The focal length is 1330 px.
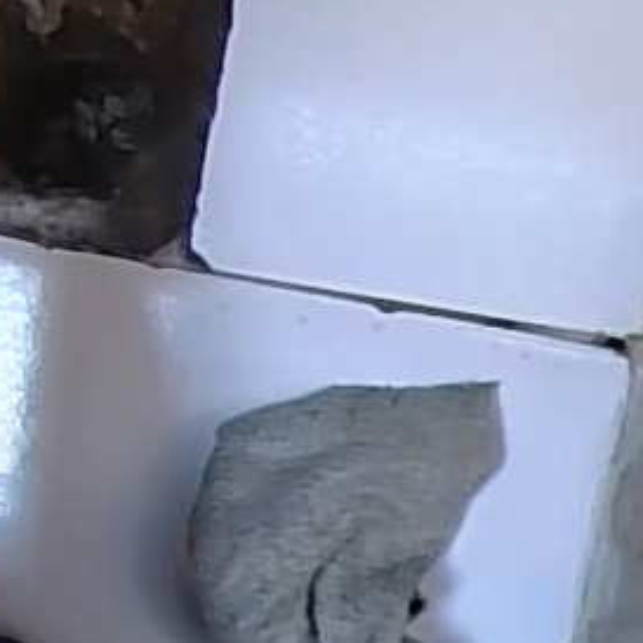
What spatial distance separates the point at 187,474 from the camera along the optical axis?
0.352 m

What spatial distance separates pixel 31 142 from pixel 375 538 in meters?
0.210

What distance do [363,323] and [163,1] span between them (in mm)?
119

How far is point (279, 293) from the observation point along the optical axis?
34.9 cm

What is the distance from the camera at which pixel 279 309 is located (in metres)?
0.348

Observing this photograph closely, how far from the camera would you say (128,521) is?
0.355 m

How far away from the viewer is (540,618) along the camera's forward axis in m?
0.354

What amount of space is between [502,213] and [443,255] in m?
0.018

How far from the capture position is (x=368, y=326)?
0.350 m

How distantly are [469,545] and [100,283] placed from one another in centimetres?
11.9

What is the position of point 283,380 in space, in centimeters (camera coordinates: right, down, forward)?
(-1.0, 1.5, 34.8)

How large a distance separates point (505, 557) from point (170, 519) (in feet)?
0.289

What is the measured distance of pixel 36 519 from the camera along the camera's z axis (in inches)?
14.24

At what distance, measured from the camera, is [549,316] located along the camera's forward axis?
0.351 m

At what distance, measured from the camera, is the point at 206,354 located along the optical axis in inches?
13.75

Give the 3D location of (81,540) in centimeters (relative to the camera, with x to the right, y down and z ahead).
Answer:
(-6.6, 6.0, 35.8)

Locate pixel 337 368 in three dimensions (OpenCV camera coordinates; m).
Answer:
(0.004, 0.012, 0.349)

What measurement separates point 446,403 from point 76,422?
0.326 feet
